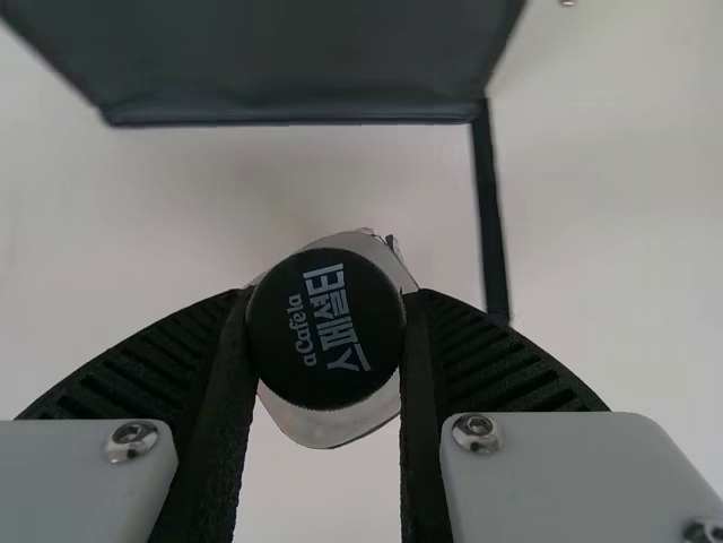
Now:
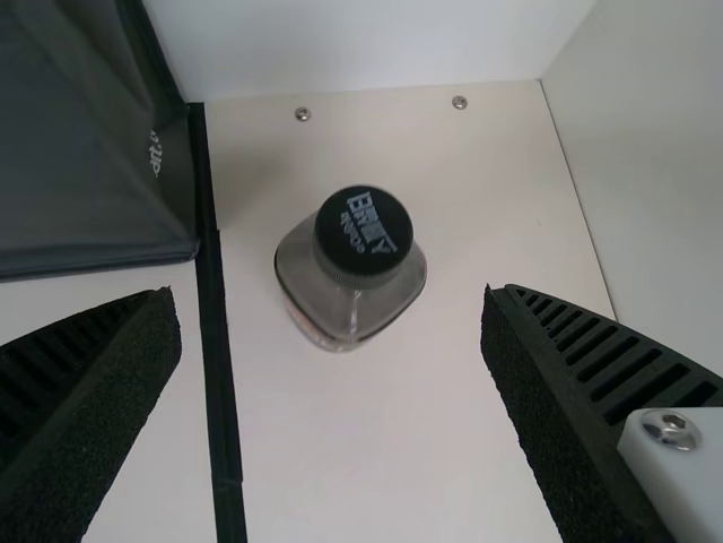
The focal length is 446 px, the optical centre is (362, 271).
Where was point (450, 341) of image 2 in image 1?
[708, 229]
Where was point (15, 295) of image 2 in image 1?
[313, 139]
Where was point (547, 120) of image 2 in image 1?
out of view
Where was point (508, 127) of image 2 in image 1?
out of view
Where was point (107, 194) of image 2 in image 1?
[469, 25]
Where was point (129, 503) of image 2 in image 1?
hidden
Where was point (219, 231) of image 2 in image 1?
[490, 103]
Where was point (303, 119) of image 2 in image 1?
[567, 4]
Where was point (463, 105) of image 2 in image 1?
out of view
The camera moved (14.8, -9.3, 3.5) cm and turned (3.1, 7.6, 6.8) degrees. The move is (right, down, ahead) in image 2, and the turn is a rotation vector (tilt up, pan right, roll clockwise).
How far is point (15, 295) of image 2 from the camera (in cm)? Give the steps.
In image 1: (313, 139)
Lens distortion: small
Without the rotation = (313, 139) rotated by (-3.1, -7.6, -6.8) degrees = (239, 172)
Disparity in x = 239 - 15 = 224 px
Pixels from centre = 239 - 362 = -123 px
Depth = (focal length · move right - pixels from centre · move ahead) / disparity = (446 · 14.8 - (-123) · 3.5) / 224 = (6600.8 - (-430.5)) / 224 = 7031.3 / 224 = 31.4 cm
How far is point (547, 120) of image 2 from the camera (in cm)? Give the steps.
In image 1: out of view, so can't triangulate
Depth ≈ 40.5 cm
